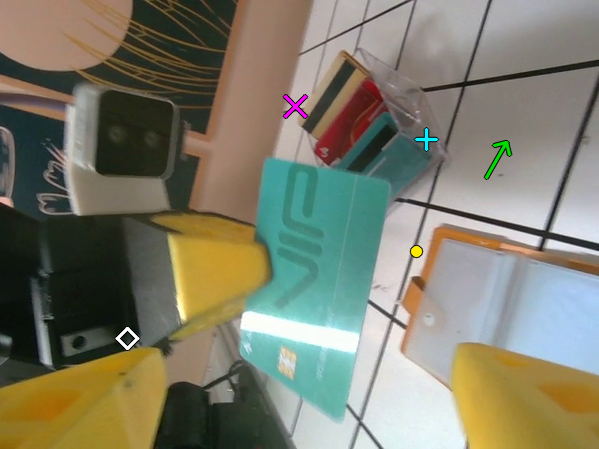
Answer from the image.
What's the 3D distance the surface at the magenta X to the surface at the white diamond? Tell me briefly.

Around 50.9 cm.

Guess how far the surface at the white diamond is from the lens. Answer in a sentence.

It's 17.4 cm away.

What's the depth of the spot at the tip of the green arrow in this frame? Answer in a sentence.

It's roughly 24.8 cm from the lens.

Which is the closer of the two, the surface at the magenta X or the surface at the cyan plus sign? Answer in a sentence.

The surface at the cyan plus sign sits closer.

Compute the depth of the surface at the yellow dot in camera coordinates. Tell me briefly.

30.4 cm.

